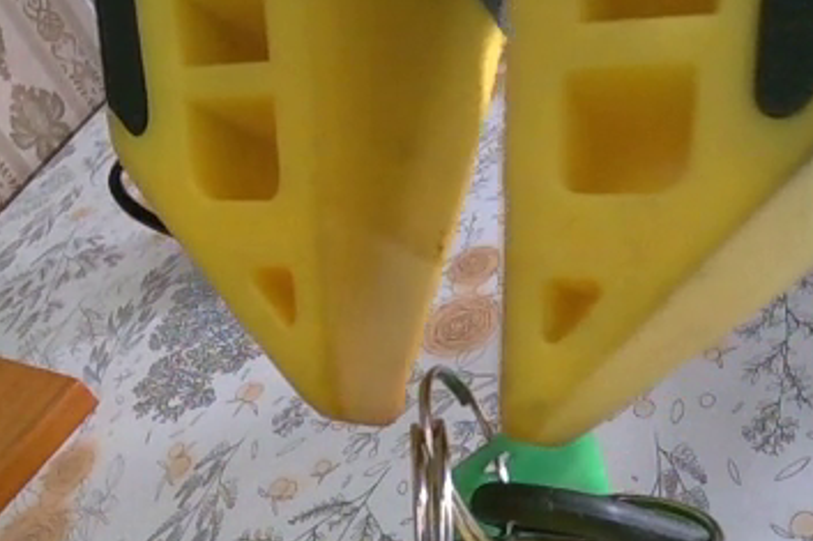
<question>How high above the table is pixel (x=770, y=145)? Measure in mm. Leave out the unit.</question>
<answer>220</answer>
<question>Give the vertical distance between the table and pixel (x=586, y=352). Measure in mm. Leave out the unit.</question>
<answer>207</answer>
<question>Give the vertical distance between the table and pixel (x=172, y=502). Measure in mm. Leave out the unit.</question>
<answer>0</answer>
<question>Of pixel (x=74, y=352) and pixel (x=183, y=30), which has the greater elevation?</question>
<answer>pixel (x=183, y=30)</answer>
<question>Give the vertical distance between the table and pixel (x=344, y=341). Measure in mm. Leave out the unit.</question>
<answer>208</answer>
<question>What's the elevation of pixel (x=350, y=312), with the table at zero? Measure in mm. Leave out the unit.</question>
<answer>209</answer>
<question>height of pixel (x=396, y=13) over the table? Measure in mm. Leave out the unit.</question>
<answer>226</answer>
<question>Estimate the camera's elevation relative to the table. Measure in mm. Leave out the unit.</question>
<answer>260</answer>
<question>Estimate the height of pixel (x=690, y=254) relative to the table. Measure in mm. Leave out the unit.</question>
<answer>214</answer>
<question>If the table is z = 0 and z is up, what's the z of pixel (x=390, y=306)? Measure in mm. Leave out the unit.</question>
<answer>204</answer>
